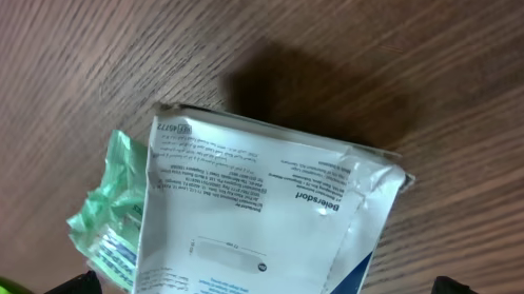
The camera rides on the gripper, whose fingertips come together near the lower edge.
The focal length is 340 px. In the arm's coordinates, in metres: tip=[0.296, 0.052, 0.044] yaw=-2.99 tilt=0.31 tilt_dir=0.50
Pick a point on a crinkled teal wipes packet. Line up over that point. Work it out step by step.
Crinkled teal wipes packet: at (104, 224)
Where the gripper would land: (281, 245)
Gap right in the picture ≈ -0.077 m
Gap up in the picture ≈ -0.017 m, after correcting for the viewing angle (in raw pixels, the point is above the landing spot)
Picture right, in the arm's axes = (cos(yaw), sin(yaw)) = (cos(-2.99), sin(-2.99)) = (-0.989, -0.151)
Picture up, in the arm's axes = (-sin(yaw), cos(yaw)) = (0.151, -0.989)
Move = gap right × picture right + gap up × picture up = -0.077 × (-0.989, -0.151) + (-0.017) × (0.151, -0.989) = (0.074, 0.028) m
Goal = tip + move = (0.296, 0.052) + (0.074, 0.028) = (0.370, 0.080) m
Distance to move = √(0.074² + 0.028²) = 0.079 m
Lined up to begin with (within 0.02 m)? 0.079 ≥ 0.02, so no
